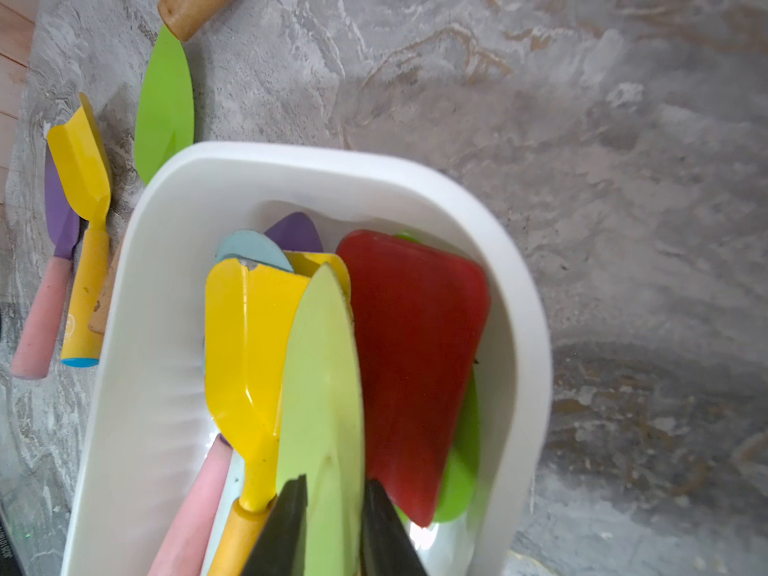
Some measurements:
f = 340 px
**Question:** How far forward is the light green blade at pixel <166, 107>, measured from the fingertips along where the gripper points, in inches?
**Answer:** 8.0 in

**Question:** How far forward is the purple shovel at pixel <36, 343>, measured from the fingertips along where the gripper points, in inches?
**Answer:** 7.2 in

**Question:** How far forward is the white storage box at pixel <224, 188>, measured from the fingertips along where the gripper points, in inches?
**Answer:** 3.3 in

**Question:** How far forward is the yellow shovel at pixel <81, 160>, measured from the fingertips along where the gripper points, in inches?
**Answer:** 9.6 in

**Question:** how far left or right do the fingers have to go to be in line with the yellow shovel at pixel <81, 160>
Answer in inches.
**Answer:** left: 8.5 in

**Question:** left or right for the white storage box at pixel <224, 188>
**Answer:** left

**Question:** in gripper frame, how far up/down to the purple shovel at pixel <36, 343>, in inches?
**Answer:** down: 2.9 in

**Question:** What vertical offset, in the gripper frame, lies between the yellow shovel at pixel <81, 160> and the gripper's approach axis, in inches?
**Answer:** up: 2.3 in

